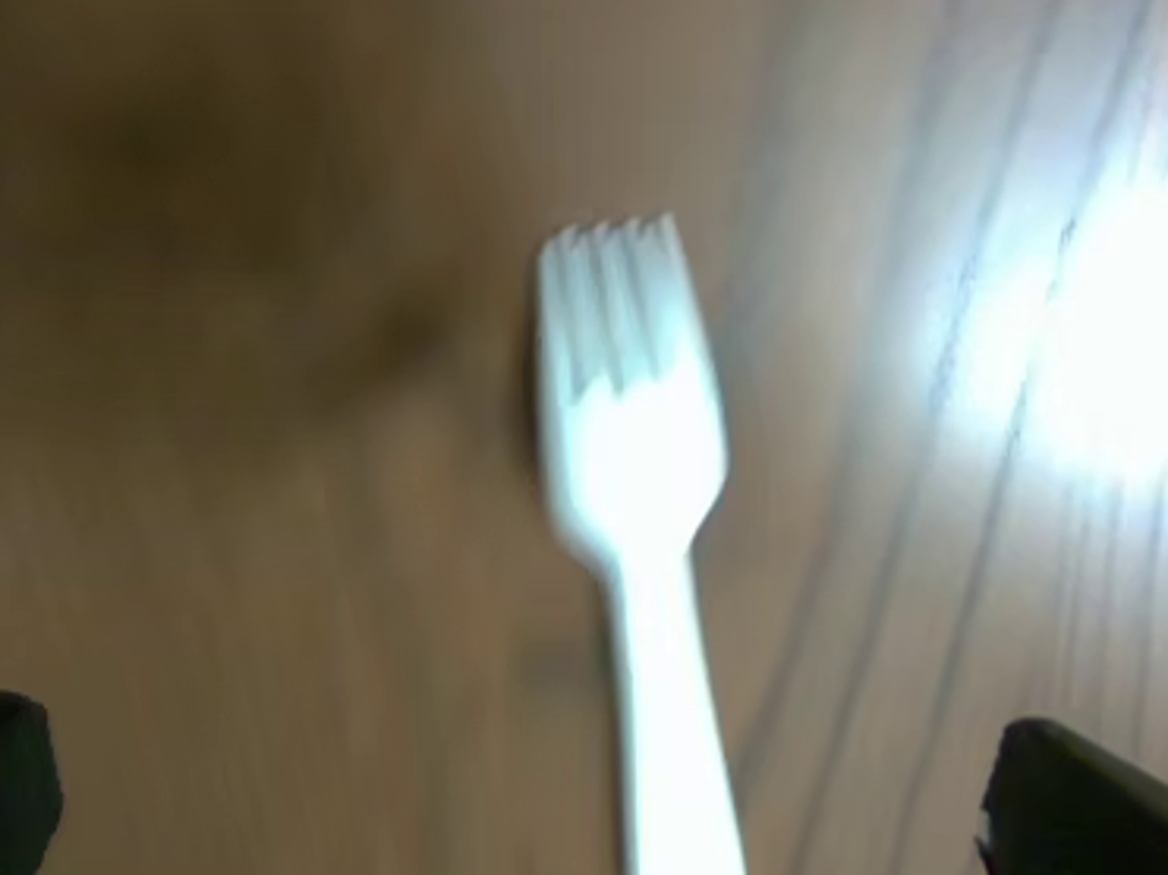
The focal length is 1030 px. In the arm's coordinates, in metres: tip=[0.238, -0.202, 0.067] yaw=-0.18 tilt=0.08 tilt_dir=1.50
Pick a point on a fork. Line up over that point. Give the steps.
Fork: at (631, 423)
Where the gripper would land: (519, 455)
Gap right in the picture ~ 0.018 m
Gap up in the picture ~ 0.008 m
Picture right, in the arm's axes = (cos(yaw), sin(yaw)) = (cos(-0.18), sin(-0.18)) = (0.984, -0.179)
Picture up, in the arm's axes = (-sin(yaw), cos(yaw)) = (0.179, 0.984)
Move = gap right * picture right + gap up * picture up = 0.018 * (0.984, -0.179) + 0.008 * (0.179, 0.984) = (0.019, 0.005) m
Target = tip + move = (0.238, -0.202) + (0.019, 0.005) = (0.257, -0.197) m
Distance to move = sqrt(0.019**2 + 0.005**2) = 0.01965 m
Lined up before moving (within 0.02 m)? 0.01965 < 0.02, so yes
